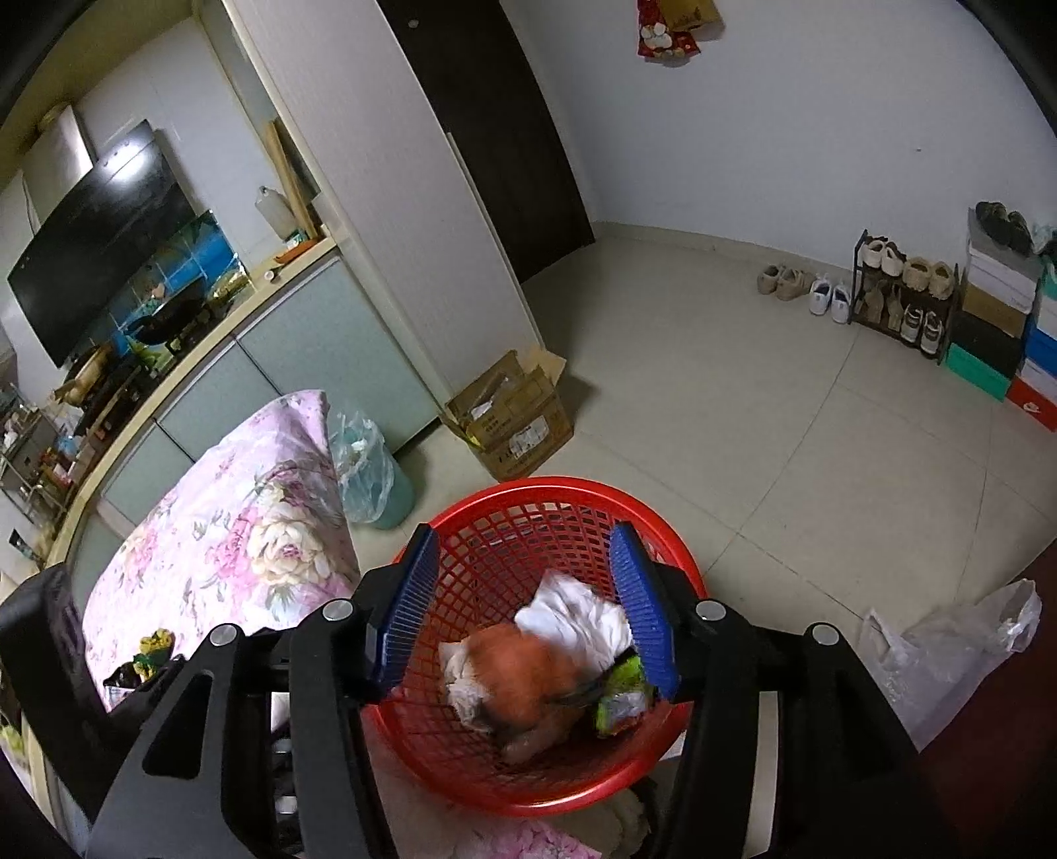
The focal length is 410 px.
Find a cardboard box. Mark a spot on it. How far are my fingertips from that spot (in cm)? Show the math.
Where the fingertips would meet: at (528, 546), depth ≈ 12.9 cm
Cardboard box: at (512, 419), depth ≈ 105.0 cm
Ahead = object depth − fingertip depth = 105.0 − 12.9 = 92.1 cm
Right of the fingertips ≈ -3.4 cm
Down from the fingertips ≈ -7.5 cm
Distance = √(ahead² + right² + down²) = √(92.1² + (-3.4)² + (-7.5)²) = 92.5 cm
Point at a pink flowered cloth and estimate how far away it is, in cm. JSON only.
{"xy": [248, 544], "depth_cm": 30.4}
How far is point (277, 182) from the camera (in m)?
1.140
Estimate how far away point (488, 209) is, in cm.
179.6
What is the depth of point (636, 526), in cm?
22.5
